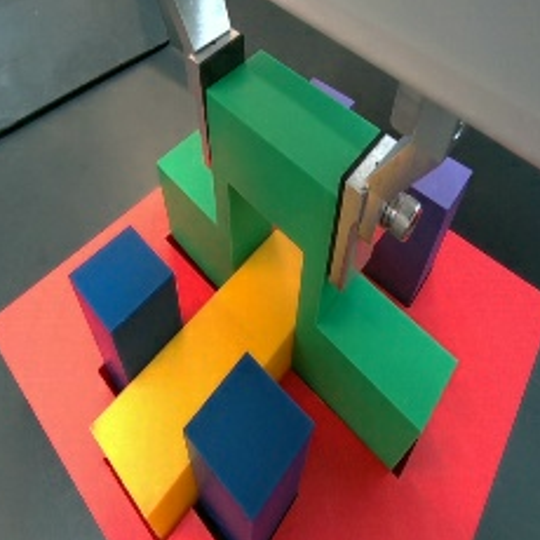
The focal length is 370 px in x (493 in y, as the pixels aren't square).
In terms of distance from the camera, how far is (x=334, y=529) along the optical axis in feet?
0.50

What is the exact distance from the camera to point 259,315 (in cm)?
17.1

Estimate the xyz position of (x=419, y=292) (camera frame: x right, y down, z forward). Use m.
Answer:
(0.088, 0.010, 0.217)

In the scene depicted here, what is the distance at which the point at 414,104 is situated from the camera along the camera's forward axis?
92 millimetres

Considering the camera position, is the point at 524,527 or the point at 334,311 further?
the point at 524,527

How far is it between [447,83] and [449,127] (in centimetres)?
1.7

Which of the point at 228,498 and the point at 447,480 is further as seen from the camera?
the point at 447,480

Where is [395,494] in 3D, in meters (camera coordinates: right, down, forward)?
(0.055, 0.074, 0.160)

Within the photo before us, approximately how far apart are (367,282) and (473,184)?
186 mm

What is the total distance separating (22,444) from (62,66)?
0.31 metres

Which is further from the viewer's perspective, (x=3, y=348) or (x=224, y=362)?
(x=3, y=348)

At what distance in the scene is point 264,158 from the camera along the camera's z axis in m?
0.12

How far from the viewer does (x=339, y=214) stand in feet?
0.37

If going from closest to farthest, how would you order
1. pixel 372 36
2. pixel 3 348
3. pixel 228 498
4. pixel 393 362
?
pixel 372 36, pixel 228 498, pixel 393 362, pixel 3 348

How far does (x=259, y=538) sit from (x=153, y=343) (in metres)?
0.07

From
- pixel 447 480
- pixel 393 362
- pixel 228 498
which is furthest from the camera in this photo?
pixel 447 480

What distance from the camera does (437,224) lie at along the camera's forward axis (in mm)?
178

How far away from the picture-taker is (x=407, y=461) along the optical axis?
6.69 inches

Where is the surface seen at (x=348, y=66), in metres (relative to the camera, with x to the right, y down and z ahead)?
(0.071, -0.137, 0.333)

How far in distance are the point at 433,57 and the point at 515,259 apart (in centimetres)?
27.4

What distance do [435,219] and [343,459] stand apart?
3.76 inches

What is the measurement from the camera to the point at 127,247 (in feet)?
0.49

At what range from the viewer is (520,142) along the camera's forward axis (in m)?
0.07
